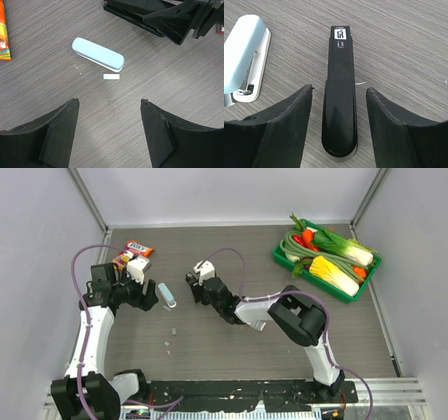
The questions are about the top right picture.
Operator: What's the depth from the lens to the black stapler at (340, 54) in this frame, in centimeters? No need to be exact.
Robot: 17 cm
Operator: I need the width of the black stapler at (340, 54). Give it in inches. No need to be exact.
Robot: 1 in
